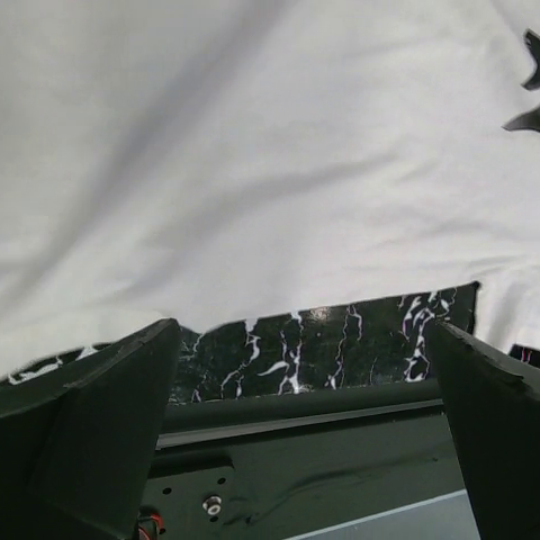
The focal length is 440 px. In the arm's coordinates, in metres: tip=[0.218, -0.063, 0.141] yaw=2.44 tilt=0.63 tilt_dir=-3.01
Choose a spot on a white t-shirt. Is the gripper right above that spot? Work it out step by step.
White t-shirt: at (205, 163)
Going straight down, the gripper lands at: (209, 224)
Gap right in the image ≈ 0.001 m
Gap up in the image ≈ 0.035 m
Image right, in the arm's axes = (cos(yaw), sin(yaw)) = (cos(2.44), sin(2.44)) = (-0.764, 0.645)
Image up, in the arm's axes = (-sin(yaw), cos(yaw)) = (-0.645, -0.764)
Move = gap right × image right + gap up × image up = 0.001 × (-0.764, 0.645) + 0.035 × (-0.645, -0.764) = (-0.023, -0.026) m
New position = tip + move = (0.218, -0.063) + (-0.023, -0.026) = (0.195, -0.089) m
Distance to move = √((-0.023)² + (-0.026)²) = 0.035 m
Lined up (within 0.02 m)? 0.035 ≥ 0.02, so no
